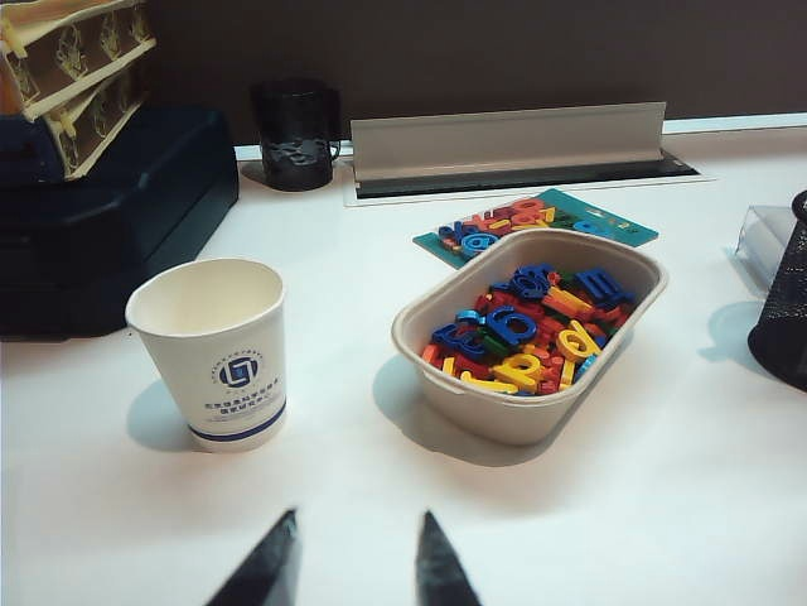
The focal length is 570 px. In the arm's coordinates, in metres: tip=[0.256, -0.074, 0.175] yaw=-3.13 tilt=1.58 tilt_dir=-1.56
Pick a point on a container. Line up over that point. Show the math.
Container: at (499, 417)
Where the gripper would land: below the picture
Gap right in the picture ≈ 0.045 m
Gap up in the picture ≈ 0.157 m
Picture right, in the arm's axes = (cos(yaw), sin(yaw)) = (cos(-3.13), sin(-3.13)) = (-1.000, -0.012)
Picture up, in the arm's axes = (-sin(yaw), cos(yaw)) = (0.012, -1.000)
Move = gap right × picture right + gap up × picture up = 0.045 × (-1.000, -0.012) + 0.157 × (0.012, -1.000) = (-0.043, -0.158) m
New position = tip + move = (0.256, -0.074) + (-0.043, -0.158) = (0.213, -0.232) m
Distance to move = √((-0.043)² + (-0.158)²) = 0.164 m
Lined up to begin with (within 0.02 m)? 0.164 ≥ 0.02, so no
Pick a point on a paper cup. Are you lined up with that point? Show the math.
Paper cup: at (206, 318)
Where the gripper would land: below the picture
Gap right in the picture ≈ -0.112 m
Gap up in the picture ≈ 0.208 m
Picture right, in the arm's axes = (cos(yaw), sin(yaw)) = (cos(-3.13), sin(-3.13)) = (-1.000, -0.012)
Picture up, in the arm's axes = (-sin(yaw), cos(yaw)) = (0.012, -1.000)
Move = gap right × picture right + gap up × picture up = -0.112 × (-1.000, -0.012) + 0.208 × (0.012, -1.000) = (0.114, -0.207) m
New position = tip + move = (0.256, -0.074) + (0.114, -0.207) = (0.370, -0.281) m
Distance to move = √(0.114² + (-0.207)²) = 0.236 m
Lined up (within 0.02 m)? 0.236 ≥ 0.02, so no
